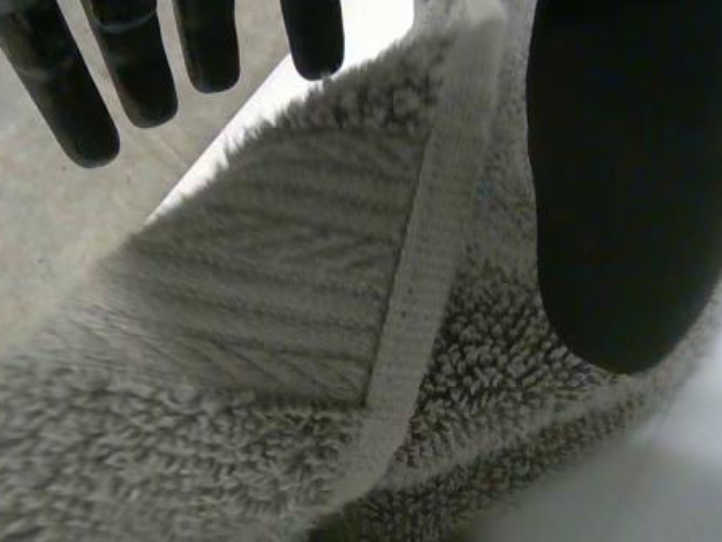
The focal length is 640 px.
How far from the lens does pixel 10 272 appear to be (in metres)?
0.542

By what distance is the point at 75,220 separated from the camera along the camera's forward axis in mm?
569

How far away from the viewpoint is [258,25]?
25.81 inches

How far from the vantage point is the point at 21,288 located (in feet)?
1.797

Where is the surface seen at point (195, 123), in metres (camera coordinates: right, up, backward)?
(-0.167, 0.148, -0.625)

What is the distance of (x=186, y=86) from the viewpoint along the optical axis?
618 mm

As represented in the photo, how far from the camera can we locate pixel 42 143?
548mm

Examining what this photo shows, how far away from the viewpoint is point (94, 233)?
1.900 ft

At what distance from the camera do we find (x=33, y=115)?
1.777 feet

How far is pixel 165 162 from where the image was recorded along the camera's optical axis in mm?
612
